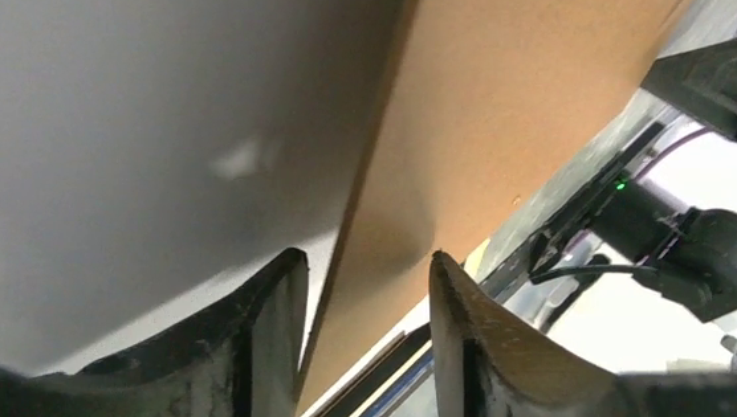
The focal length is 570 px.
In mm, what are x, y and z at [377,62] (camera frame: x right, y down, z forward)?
(2, -36, 141)

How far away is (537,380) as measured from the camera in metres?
0.069

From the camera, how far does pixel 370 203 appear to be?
0.417 ft

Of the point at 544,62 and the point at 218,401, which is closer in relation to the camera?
the point at 218,401

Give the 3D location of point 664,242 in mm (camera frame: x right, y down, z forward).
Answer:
(253, 29, 478)

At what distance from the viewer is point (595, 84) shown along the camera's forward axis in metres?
0.250

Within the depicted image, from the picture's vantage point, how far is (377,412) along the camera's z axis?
423 mm

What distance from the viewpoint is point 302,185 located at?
0.153m

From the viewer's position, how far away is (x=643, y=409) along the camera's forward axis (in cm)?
3.2

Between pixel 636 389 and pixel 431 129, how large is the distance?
0.100 m

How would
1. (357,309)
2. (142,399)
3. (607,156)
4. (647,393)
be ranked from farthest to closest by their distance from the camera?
(607,156), (357,309), (142,399), (647,393)

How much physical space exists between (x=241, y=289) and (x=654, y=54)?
0.314m

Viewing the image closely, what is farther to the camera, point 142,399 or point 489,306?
point 489,306

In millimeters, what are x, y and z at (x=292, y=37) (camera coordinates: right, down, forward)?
(-15, -34, 114)

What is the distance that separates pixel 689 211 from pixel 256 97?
0.490 m

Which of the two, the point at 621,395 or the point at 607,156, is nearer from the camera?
the point at 621,395

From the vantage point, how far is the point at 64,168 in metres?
0.096

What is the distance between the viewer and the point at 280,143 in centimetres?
13.4

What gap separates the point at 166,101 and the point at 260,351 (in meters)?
0.046

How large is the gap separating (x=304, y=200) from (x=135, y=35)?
3.02 inches

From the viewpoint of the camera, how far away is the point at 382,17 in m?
0.130

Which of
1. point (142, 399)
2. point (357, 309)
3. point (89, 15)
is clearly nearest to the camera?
point (142, 399)

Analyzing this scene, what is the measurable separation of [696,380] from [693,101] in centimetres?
36.4
